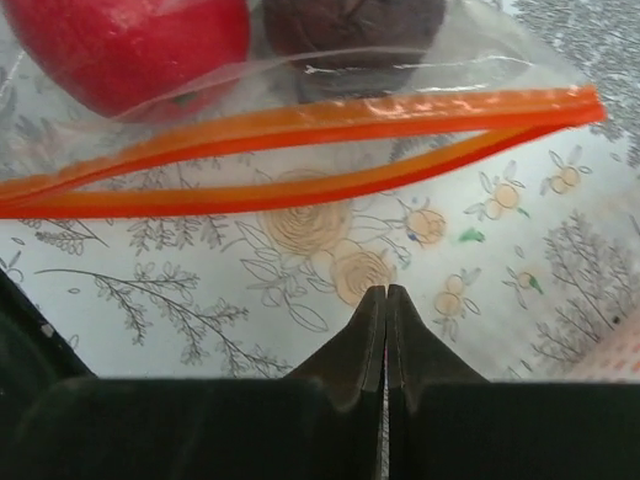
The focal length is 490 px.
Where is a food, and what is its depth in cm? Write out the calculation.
Location: (355, 1)
Opposite edges: (264, 17), (443, 17)
Span in pixels = 443 - 264 = 179 px
Actual span ≈ 6.4 cm
Distance from the camera = focal length × actual span / span in pixels = 490 × 6.4 / 179 = 17.5 cm
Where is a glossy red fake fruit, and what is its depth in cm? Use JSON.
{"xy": [127, 17], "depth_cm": 14.4}
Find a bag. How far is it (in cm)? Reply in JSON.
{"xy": [332, 60], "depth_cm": 17.6}
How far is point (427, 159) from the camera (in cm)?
22.6
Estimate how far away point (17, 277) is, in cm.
19.9
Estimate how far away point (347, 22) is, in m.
0.166
